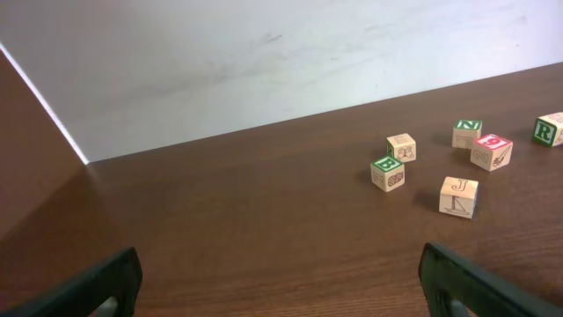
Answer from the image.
How much space is there between your fingertips and the red-faced cube at 491,151? Give it in millimetres. A rough figure will do. Leave out the unit. 348
